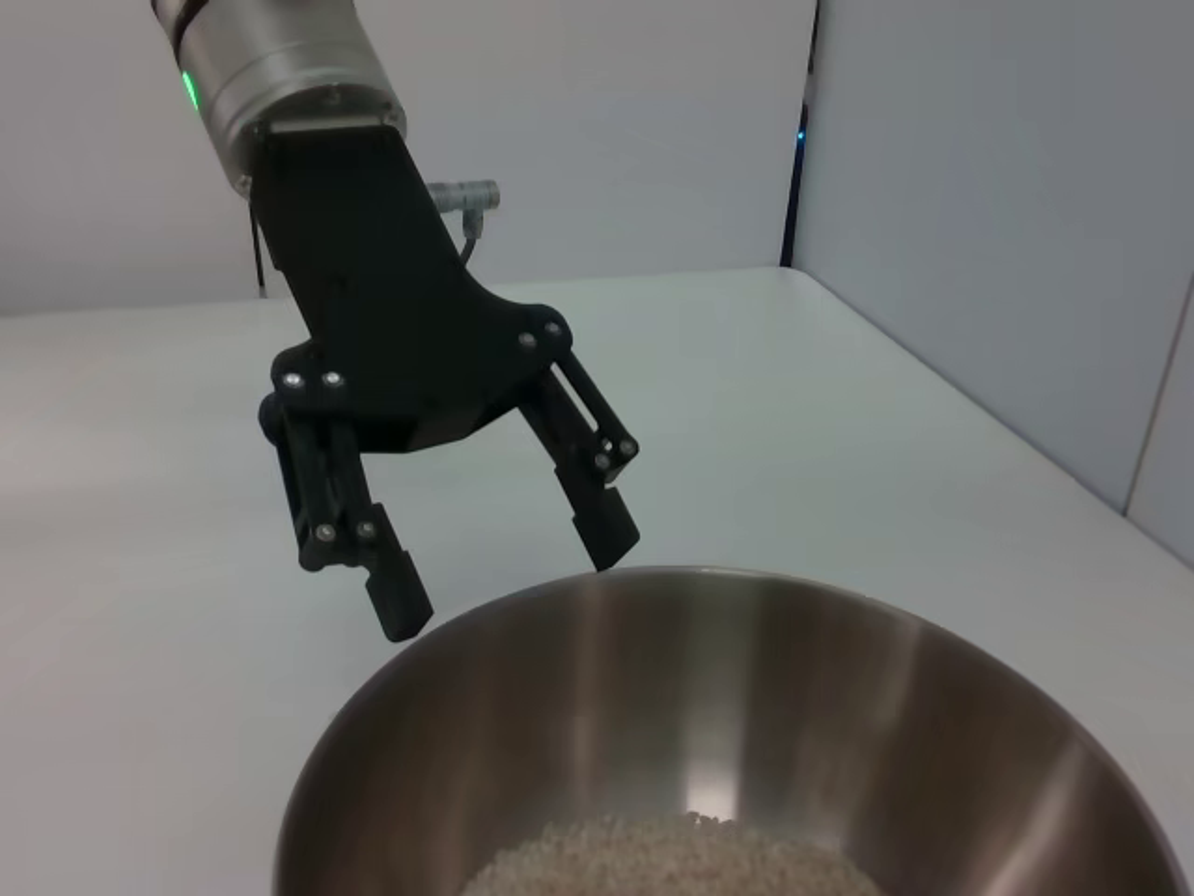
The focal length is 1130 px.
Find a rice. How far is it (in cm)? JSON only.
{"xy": [685, 854], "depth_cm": 37.6}
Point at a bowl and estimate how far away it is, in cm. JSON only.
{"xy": [790, 708], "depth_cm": 39.3}
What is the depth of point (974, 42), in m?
0.668
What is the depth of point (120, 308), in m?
0.772
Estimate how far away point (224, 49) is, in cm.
32.0
